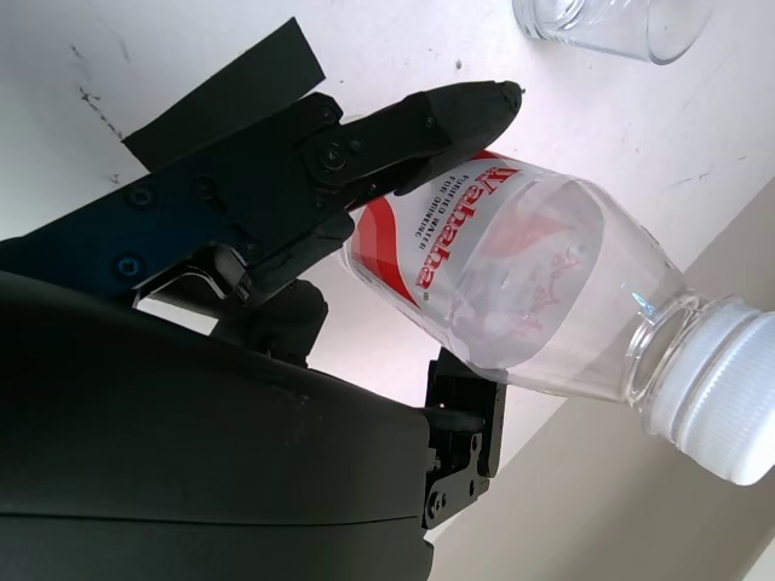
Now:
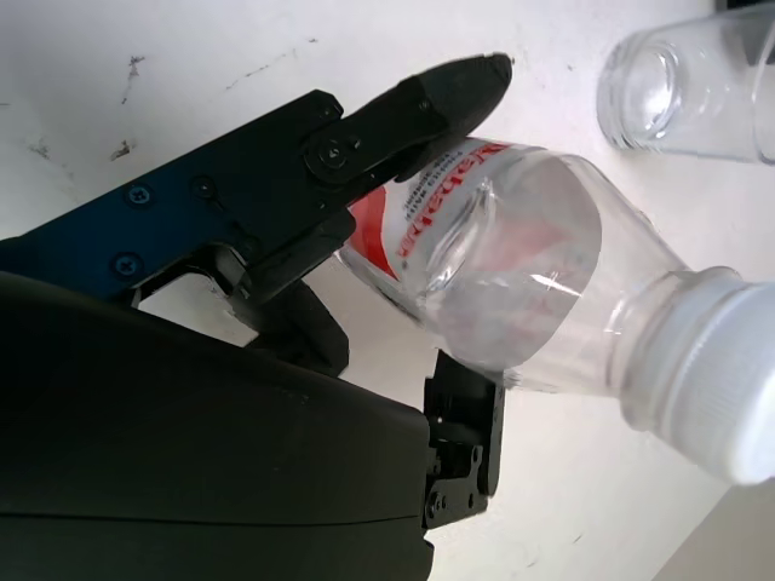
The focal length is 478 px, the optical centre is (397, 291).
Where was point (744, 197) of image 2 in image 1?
[640, 94]
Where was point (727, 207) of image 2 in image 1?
[624, 103]
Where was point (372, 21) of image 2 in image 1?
out of view
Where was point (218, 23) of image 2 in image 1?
out of view
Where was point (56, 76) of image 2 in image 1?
out of view
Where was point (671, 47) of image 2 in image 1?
out of view
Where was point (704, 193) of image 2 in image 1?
[605, 88]
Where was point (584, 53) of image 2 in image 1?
out of view
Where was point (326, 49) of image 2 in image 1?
out of view
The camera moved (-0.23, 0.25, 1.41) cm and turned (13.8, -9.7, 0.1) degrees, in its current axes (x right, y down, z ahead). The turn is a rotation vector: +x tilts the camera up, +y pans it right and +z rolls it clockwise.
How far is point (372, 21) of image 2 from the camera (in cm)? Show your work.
Match in image 1: out of view, so can't triangulate
Depth by eye ≈ 20.1 cm
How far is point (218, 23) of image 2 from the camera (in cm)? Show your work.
Match in image 1: out of view, so can't triangulate
Depth by eye ≈ 17.7 cm
